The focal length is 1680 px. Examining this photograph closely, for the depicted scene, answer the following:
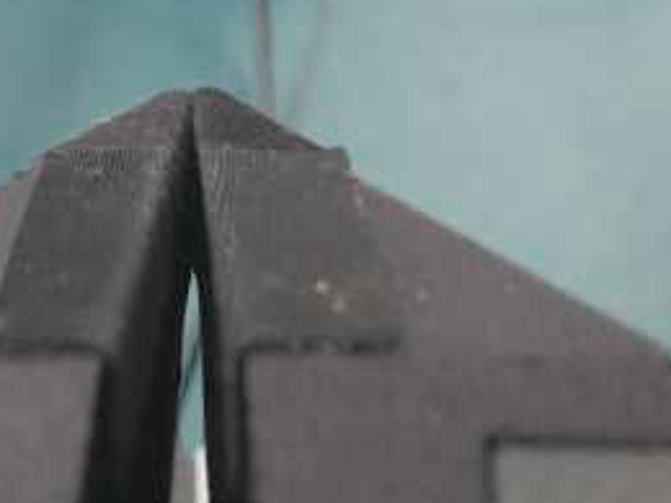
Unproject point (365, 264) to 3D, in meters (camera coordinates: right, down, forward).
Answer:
(0.002, 0.001, 0.102)

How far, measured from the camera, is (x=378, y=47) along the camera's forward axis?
665 millimetres

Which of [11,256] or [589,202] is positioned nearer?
[11,256]

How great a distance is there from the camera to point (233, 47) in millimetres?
679

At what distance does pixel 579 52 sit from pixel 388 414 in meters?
0.603

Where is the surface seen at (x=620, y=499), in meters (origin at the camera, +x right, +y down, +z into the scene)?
(0.013, 0.011, 0.080)

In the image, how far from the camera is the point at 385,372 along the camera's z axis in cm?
8.7

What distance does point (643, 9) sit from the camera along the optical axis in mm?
707

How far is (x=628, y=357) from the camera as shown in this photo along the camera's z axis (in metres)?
0.089

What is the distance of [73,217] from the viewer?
0.368 feet

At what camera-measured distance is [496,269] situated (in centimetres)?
10.4

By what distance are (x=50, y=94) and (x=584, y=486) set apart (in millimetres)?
576

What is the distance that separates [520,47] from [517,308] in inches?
23.08

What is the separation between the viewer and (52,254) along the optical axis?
10.6 cm

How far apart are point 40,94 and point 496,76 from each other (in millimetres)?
177

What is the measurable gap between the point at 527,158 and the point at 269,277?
1.689ft

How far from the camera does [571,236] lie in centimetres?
57.3

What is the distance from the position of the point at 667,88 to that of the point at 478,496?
59.3cm

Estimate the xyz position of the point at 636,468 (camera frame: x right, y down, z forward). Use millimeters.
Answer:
(14, 10, 81)
